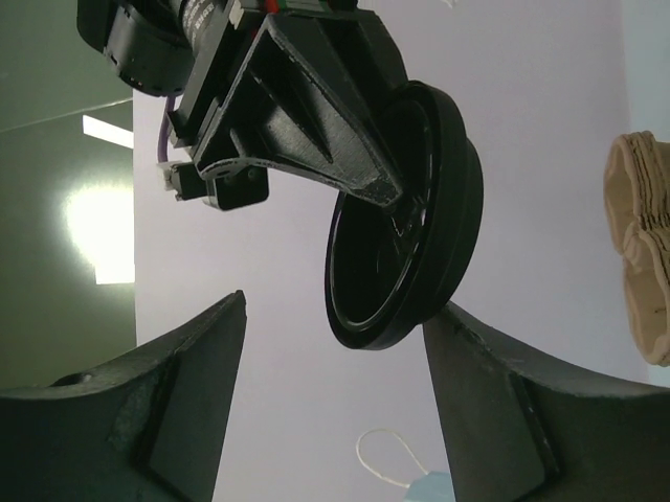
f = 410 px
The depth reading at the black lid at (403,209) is 14.2 cm.
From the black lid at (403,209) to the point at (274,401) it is 71.1 cm.
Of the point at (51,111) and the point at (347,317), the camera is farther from the point at (51,111).
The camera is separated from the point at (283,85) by 16.5 cm.
